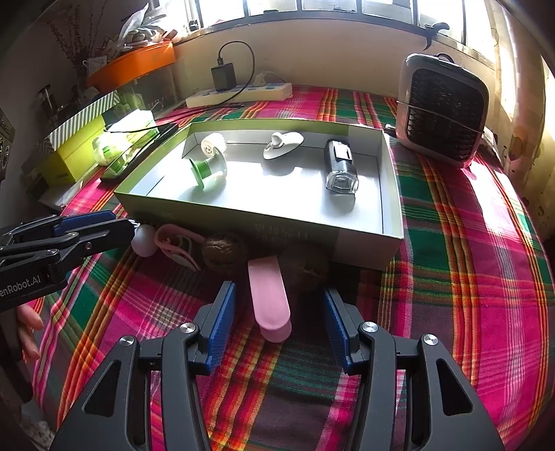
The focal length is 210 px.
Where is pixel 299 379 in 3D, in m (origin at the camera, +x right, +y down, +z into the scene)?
(0.013, 0.079, 0.095)

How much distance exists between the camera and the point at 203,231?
152 millimetres

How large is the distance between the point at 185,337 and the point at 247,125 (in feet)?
0.766

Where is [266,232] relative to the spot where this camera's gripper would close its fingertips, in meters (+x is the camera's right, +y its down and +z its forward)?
(-0.007, -0.036, 0.002)

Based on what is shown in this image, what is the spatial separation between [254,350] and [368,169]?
19.1 cm

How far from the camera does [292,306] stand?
0.124 m

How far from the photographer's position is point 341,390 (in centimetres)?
8.8

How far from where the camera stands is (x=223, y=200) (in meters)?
0.187

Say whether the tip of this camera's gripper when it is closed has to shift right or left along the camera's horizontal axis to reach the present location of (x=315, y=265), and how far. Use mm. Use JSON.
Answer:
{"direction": "right", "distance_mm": 21}

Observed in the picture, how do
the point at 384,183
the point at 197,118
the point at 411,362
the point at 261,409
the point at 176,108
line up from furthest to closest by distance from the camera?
the point at 176,108 > the point at 197,118 > the point at 384,183 > the point at 261,409 > the point at 411,362

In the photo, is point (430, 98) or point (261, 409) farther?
point (430, 98)

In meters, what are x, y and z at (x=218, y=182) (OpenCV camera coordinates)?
(-0.058, -0.050, 0.205)

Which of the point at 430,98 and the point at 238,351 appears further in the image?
the point at 430,98

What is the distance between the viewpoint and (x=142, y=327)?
0.118 m

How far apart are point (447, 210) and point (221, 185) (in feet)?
0.744

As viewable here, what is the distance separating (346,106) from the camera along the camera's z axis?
0.336 metres

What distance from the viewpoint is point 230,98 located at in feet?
1.275

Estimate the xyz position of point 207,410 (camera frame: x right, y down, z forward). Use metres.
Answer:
(-0.038, 0.100, 0.085)

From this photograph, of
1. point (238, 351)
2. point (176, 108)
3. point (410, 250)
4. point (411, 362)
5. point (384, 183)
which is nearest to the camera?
point (411, 362)

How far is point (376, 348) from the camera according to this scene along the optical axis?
0.210ft

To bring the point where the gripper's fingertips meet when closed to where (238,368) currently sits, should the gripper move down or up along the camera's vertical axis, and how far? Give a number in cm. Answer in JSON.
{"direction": "down", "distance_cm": 4.0}

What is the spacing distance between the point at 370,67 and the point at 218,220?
1.689ft

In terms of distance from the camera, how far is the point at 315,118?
294 millimetres

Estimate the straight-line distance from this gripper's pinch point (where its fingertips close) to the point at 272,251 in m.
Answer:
0.028

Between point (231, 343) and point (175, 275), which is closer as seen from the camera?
point (231, 343)

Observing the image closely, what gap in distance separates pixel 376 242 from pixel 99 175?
0.445m

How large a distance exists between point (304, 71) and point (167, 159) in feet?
1.384
